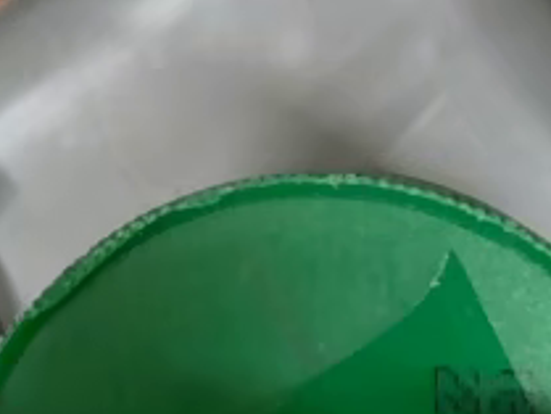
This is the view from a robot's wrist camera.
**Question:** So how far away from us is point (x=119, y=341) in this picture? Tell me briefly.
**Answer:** Point (x=119, y=341) sits 7.4 centimeters from the camera.

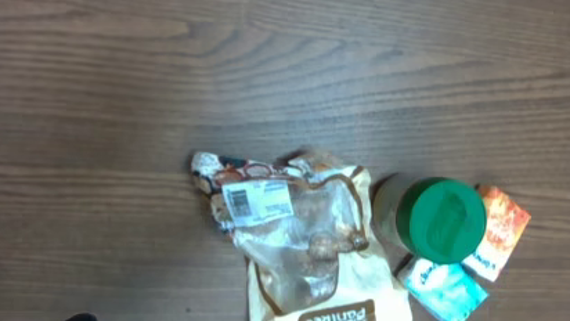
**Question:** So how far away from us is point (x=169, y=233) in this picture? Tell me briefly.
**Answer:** Point (x=169, y=233) sits 38.4 centimeters from the camera.

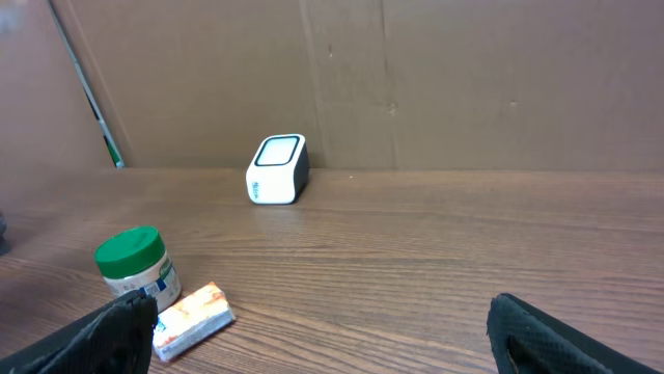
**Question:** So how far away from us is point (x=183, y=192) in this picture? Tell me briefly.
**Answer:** Point (x=183, y=192) sits 71.1 centimeters from the camera.

